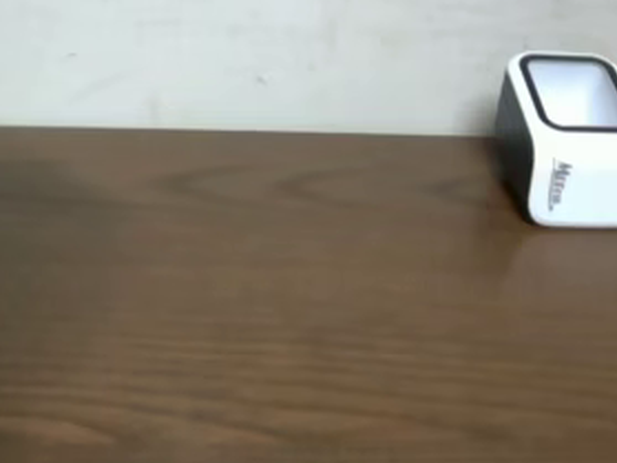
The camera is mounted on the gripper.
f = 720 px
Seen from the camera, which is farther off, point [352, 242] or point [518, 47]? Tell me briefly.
It would be point [518, 47].
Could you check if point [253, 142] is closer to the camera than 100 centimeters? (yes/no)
Yes
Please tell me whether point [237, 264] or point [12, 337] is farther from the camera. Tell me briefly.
My answer is point [237, 264].
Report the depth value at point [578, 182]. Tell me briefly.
The camera is 47.4 centimeters from point [578, 182].
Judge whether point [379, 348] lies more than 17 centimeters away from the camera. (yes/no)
Yes
